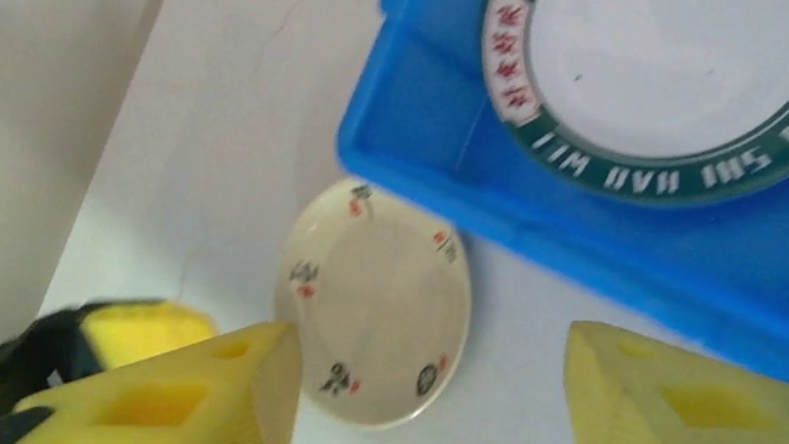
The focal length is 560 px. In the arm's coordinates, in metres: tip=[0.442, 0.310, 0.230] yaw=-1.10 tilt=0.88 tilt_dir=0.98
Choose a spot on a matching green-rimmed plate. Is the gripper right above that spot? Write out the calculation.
Matching green-rimmed plate: pixel (683, 27)
Going straight down, the gripper lands at: (656, 322)
Error right in the picture: about 0.030 m
Error up in the picture: about 0.133 m
Picture right, in the arm's axes = (cos(yaw), sin(yaw)) = (cos(-1.10), sin(-1.10)) = (0.454, -0.891)
Picture up, in the arm's axes = (-sin(yaw), cos(yaw)) = (0.891, 0.454)
Move = error right * picture right + error up * picture up = 0.030 * (0.454, -0.891) + 0.133 * (0.891, 0.454) = (0.132, 0.034) m
Goal = tip + move = (0.442, 0.310) + (0.132, 0.034) = (0.574, 0.344) m
Length of the move = sqrt(0.132^2 + 0.034^2) = 0.136 m
Lined up (within 0.02 m)? 0.136 >= 0.02, so no
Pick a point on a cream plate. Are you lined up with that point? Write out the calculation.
Cream plate: pixel (373, 288)
Going straight down, the gripper lands at: (656, 322)
Error right in the picture: about -0.167 m
Error up in the picture: about 0.018 m
Picture right, in the arm's axes = (cos(yaw), sin(yaw)) = (cos(-1.10), sin(-1.10)) = (0.454, -0.891)
Picture up, in the arm's axes = (-sin(yaw), cos(yaw)) = (0.891, 0.454)
Move = error right * picture right + error up * picture up = -0.167 * (0.454, -0.891) + 0.018 * (0.891, 0.454) = (-0.060, 0.157) m
Goal = tip + move = (0.442, 0.310) + (-0.060, 0.157) = (0.382, 0.467) m
Length of the move = sqrt((-0.060)^2 + 0.157^2) = 0.168 m
Lined up (within 0.02 m)? 0.168 >= 0.02, so no
